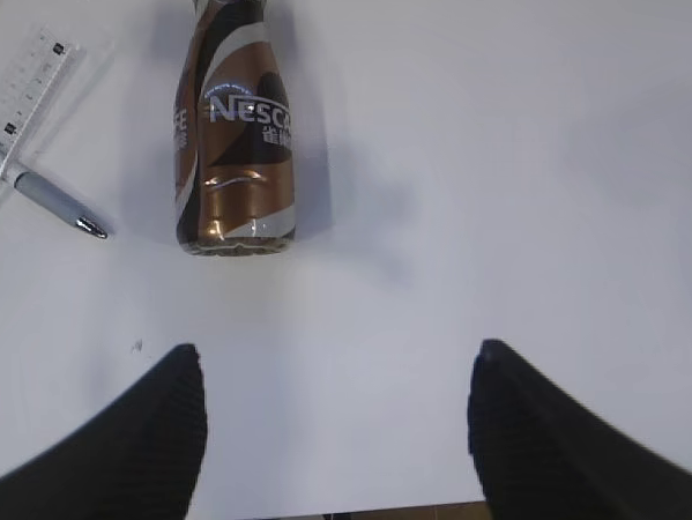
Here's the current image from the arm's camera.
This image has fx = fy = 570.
Operator: Give me the range from the camera to pixel (104,14).
A. 31.5 centimeters
B. 65.3 centimeters
Robot: A. 31.5 centimeters
Operator: Give me the range from the camera to pixel (72,339).
A. 50.9 centimeters
B. 31.1 centimeters
C. 136.4 centimeters
D. 83.3 centimeters
Robot: B. 31.1 centimeters
Operator: Give me the range from the camera to pixel (623,507).
A. 20.7 centimeters
B. 6.5 centimeters
C. 36.9 centimeters
D. 11.6 centimeters
Robot: B. 6.5 centimeters
Operator: Give me the range from the camera to pixel (98,82).
A. 47.2 centimeters
B. 31.4 centimeters
Robot: B. 31.4 centimeters
